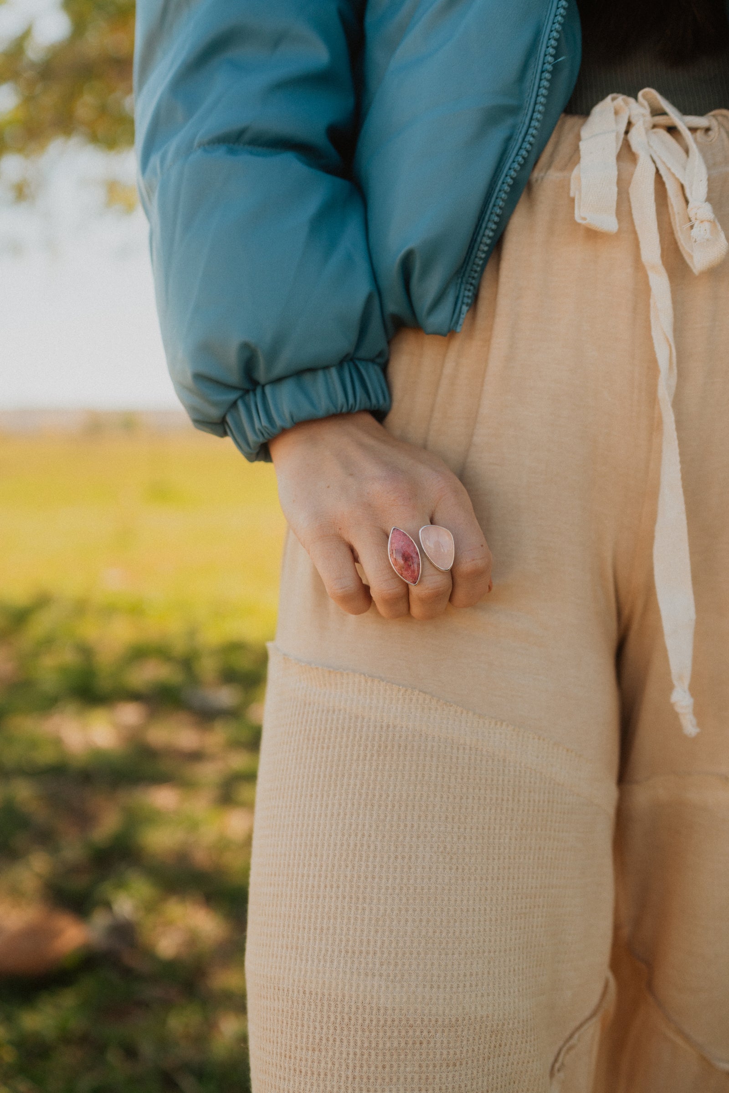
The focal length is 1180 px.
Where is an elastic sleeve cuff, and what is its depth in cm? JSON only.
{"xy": [305, 402], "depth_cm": 57.6}
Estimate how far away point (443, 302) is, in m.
0.58
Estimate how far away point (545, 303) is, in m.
0.59
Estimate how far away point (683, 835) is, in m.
0.62
